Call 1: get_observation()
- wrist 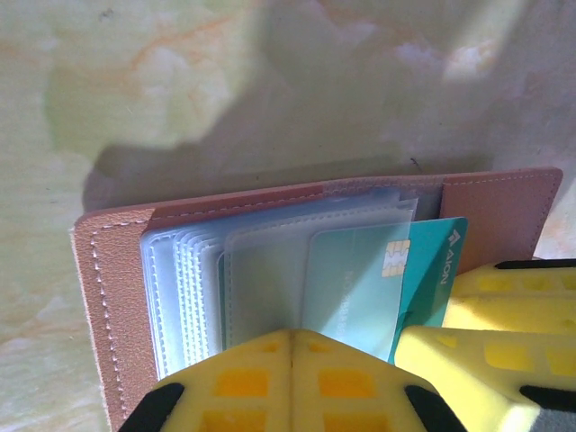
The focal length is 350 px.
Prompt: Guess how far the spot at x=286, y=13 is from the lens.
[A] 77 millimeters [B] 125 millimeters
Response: A

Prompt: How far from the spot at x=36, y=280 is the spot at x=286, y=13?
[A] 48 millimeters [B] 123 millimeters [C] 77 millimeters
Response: C

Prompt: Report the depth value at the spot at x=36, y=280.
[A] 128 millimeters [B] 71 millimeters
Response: B

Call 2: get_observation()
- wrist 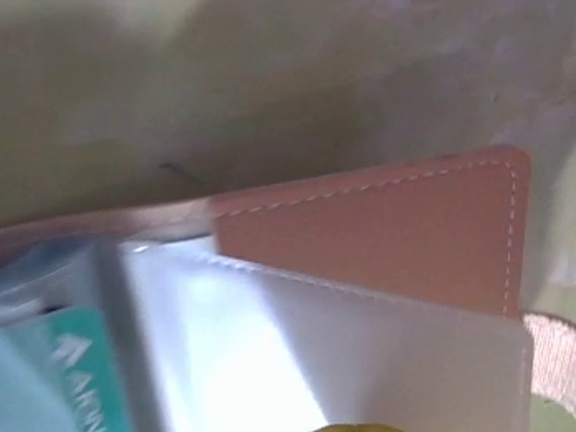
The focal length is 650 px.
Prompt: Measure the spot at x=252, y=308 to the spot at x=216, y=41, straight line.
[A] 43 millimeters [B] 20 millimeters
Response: A

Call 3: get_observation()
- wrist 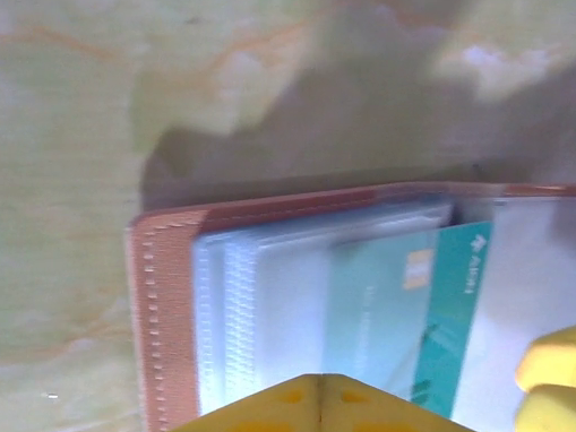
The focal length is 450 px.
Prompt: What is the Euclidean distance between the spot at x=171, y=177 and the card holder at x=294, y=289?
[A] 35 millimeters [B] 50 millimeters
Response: A

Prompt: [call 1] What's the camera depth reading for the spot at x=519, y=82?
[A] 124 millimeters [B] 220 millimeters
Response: A

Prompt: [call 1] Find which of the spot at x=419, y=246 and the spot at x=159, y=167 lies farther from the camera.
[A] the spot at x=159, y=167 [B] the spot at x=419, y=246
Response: B

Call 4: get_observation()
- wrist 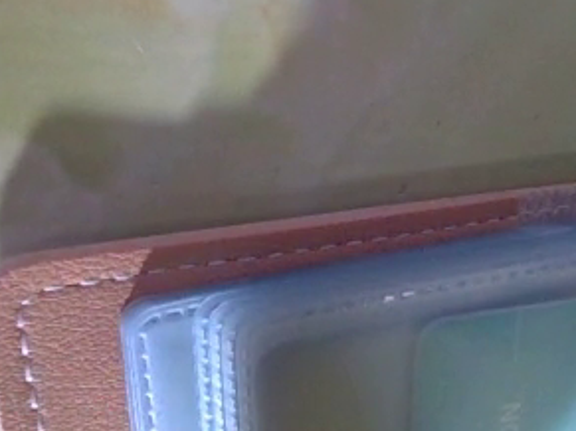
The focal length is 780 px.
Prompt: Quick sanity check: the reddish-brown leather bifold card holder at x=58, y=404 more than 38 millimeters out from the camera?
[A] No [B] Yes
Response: B

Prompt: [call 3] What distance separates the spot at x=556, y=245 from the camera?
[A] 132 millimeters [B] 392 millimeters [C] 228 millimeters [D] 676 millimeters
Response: A

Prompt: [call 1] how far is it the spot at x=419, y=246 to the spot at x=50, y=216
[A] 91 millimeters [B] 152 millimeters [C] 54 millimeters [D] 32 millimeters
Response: A

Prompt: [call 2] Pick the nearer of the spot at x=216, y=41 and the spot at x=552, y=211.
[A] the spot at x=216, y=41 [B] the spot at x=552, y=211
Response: A

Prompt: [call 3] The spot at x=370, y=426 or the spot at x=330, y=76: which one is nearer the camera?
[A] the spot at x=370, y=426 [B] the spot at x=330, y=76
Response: A

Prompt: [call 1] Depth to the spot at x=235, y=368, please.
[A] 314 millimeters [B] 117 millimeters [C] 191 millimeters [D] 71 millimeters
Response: D

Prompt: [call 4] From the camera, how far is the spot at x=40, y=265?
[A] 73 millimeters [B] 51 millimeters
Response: A

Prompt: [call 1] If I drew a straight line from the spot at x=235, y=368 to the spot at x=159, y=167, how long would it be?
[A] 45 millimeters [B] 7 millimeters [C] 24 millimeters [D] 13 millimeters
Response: A

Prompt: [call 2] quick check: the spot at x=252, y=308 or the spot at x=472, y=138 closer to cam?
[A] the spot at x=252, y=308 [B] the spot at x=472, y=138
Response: A

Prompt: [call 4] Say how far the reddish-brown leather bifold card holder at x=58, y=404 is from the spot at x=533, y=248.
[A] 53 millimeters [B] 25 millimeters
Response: A

